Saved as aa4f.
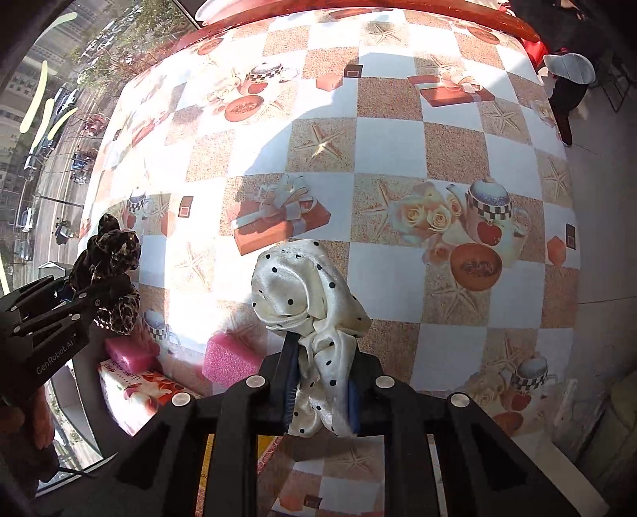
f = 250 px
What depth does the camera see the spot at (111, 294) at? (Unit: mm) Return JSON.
{"answer_mm": 132}
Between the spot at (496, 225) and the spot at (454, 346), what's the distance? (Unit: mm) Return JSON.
{"answer_mm": 116}
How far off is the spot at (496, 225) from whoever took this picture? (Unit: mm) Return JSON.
{"answer_mm": 179}
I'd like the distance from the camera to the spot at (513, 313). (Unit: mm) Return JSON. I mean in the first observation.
{"answer_mm": 173}
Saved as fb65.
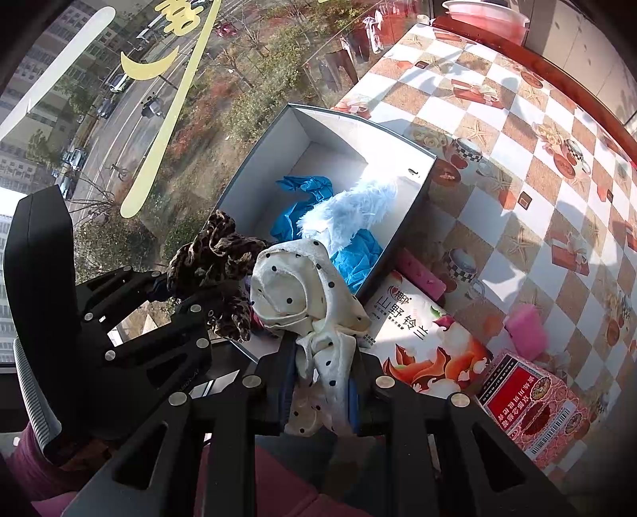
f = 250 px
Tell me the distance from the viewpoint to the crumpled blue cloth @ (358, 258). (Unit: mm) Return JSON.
{"answer_mm": 273}
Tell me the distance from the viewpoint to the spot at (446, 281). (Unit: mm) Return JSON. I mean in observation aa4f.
{"answer_mm": 189}
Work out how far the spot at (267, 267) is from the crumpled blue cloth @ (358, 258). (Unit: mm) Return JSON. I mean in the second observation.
{"answer_mm": 175}
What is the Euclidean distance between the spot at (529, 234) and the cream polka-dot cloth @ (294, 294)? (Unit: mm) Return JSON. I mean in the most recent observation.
{"answer_mm": 343}
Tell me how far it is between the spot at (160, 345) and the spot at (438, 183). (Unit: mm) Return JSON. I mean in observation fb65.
{"answer_mm": 353}
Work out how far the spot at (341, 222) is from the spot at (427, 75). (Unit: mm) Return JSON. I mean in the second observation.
{"answer_mm": 357}
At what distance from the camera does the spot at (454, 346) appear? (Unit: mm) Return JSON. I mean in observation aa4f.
{"answer_mm": 185}
